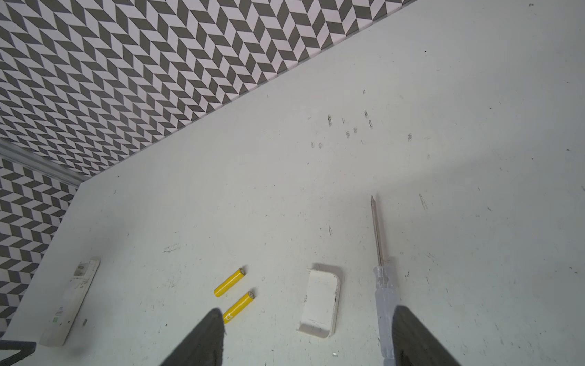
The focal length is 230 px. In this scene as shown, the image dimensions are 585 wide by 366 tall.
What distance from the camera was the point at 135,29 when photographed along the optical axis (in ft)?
1.371

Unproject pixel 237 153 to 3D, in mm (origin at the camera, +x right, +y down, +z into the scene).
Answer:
(-93, -46, 407)

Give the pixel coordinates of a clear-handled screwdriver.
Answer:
[382,285]

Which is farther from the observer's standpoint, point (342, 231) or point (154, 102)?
point (154, 102)

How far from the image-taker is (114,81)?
493mm

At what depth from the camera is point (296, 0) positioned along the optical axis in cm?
38.4

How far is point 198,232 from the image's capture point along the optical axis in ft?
1.194

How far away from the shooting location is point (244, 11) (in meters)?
0.396

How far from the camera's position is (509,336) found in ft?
0.487

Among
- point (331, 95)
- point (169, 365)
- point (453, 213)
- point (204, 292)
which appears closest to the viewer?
point (169, 365)

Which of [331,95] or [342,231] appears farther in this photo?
[331,95]

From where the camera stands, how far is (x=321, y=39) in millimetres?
430

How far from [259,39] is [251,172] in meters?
0.239

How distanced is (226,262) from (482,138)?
1.043ft

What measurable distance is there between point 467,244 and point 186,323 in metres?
0.326

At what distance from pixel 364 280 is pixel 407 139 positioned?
0.500 ft

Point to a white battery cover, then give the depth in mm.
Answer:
(321, 300), 221 mm

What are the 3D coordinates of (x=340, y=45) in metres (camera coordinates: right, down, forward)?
(0.084, -0.221, 0.401)

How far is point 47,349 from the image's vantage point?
0.428m
